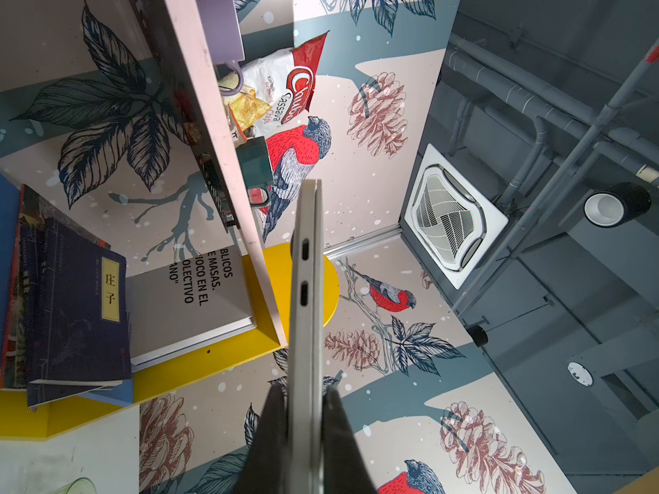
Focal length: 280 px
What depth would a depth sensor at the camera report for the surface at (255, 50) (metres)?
approximately 0.50 meters
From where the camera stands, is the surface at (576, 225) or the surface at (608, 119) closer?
the surface at (608, 119)
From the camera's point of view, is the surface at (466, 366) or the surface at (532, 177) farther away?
the surface at (532, 177)
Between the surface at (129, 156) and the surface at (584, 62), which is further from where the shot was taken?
the surface at (584, 62)
